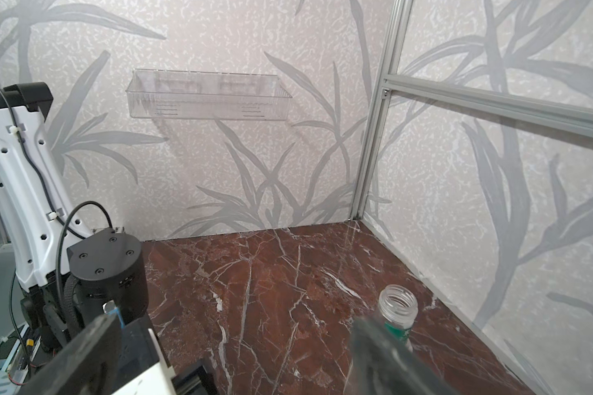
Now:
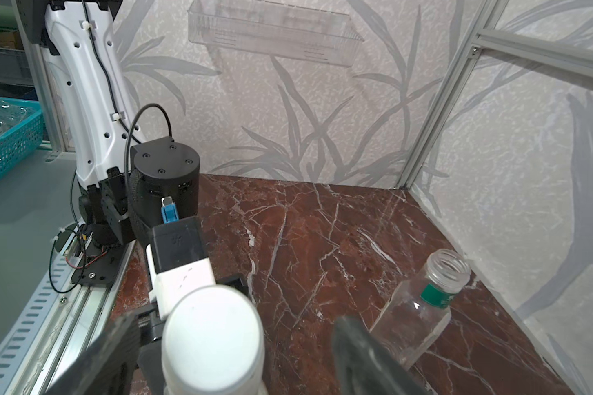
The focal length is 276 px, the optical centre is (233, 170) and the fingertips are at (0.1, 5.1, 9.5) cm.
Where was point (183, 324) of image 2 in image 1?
out of view
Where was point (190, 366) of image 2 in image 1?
out of view
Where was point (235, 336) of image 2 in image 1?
out of view
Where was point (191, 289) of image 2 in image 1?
out of view
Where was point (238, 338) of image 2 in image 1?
out of view
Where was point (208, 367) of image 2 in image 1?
out of view
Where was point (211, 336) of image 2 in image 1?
out of view
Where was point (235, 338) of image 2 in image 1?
out of view
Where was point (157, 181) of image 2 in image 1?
[95, 284]
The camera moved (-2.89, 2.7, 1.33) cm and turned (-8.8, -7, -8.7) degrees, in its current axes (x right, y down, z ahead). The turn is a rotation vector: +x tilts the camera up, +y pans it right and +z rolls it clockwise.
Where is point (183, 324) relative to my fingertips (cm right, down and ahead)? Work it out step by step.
In image 1: out of view, so can't triangulate
Depth ≈ 10.8 cm
Right of the camera ≈ -1.9 cm
Down from the camera ≈ 5.6 cm
Offset = (right, down, depth) - fingertips = (-1.9, 5.6, 10.8) - (0.1, 5.1, 9.5) = (-2.0, 0.5, 1.3) cm
Is that point where the fingertips would close? maybe
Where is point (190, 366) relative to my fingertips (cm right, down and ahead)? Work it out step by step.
In image 1: out of view, so can't triangulate
Depth ≈ 9.8 cm
Right of the camera ≈ -1.5 cm
Down from the camera ≈ 6.5 cm
Offset = (right, down, depth) - fingertips = (-1.5, 6.5, 9.8) - (0.1, 5.1, 9.5) = (-1.6, 1.4, 0.3) cm
Is that point where the fingertips would close? maybe
